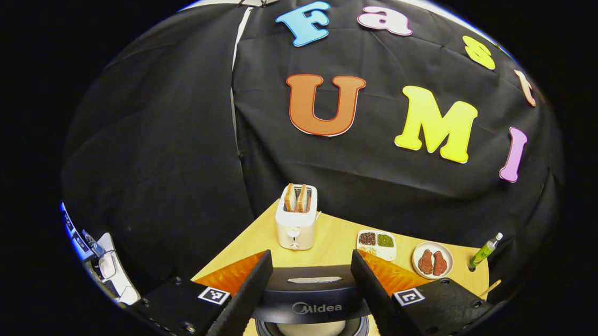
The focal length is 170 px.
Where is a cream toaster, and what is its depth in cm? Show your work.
Pixel: (296, 221)
Endpoints: (275, 213), (316, 220)
Size in the image = sqrt((316 - 275)**2 + (220 - 213)**2) = 42 px
True size ~ 11.2 cm
Depth = focal length * true size / size in the image = 170 * 11.2 / 42 = 45.3 cm
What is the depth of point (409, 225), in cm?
70.1
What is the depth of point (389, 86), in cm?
46.8
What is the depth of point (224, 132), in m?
0.669
